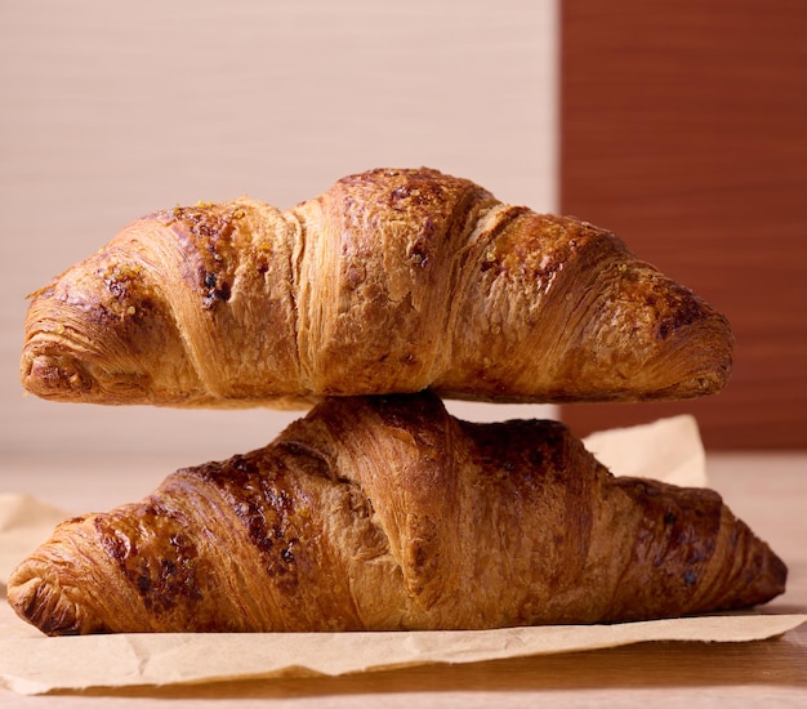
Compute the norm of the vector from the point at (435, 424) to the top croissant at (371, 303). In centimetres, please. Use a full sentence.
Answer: The estimated distance from the top croissant at (371, 303) to the point at (435, 424) is 3.1 centimetres.
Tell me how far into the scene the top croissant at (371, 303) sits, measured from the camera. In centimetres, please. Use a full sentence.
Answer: Along the camera's viewing axis, the top croissant at (371, 303) is 37.8 centimetres out.
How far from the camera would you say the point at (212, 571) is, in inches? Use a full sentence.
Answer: Relative to the camera, the point at (212, 571) sits at a depth of 14.8 inches.
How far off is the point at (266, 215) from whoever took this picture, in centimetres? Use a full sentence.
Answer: The distance between the lens and the point at (266, 215) is 39.5 centimetres.
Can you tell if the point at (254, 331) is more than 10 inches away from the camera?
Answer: yes
